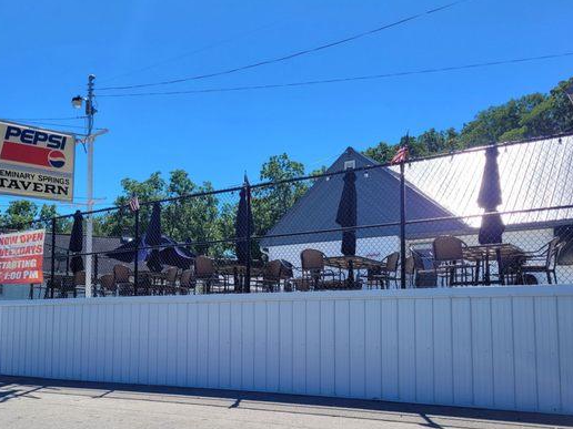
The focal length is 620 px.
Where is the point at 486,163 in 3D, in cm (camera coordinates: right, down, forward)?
(270, -69, 845)

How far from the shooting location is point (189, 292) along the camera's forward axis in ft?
41.9

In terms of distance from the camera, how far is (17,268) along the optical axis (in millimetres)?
12730

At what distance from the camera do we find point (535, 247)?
597 inches

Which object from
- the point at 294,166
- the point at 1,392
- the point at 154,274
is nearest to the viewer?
the point at 1,392

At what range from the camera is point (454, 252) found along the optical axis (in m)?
8.33

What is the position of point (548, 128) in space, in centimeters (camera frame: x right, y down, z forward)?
(1891, -627, 4556)

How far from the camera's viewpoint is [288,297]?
8801mm

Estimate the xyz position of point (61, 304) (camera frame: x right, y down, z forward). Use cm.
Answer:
(-423, 169, 1159)

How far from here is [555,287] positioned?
705cm

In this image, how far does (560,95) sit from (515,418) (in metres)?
42.2

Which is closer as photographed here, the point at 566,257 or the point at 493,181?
the point at 493,181

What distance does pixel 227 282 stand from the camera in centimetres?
1124

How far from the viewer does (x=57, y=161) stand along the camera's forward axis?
1430 cm

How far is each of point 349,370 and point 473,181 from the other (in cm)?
1130

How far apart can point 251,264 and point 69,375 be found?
405cm

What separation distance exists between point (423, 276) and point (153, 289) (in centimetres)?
544

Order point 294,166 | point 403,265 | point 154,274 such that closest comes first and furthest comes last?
point 403,265
point 154,274
point 294,166

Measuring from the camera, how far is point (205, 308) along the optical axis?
31.5 feet

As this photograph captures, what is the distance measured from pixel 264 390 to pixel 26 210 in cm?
4935

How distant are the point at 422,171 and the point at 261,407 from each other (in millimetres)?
13529

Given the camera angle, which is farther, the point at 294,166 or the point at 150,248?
the point at 294,166

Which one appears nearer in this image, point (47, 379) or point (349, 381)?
point (349, 381)
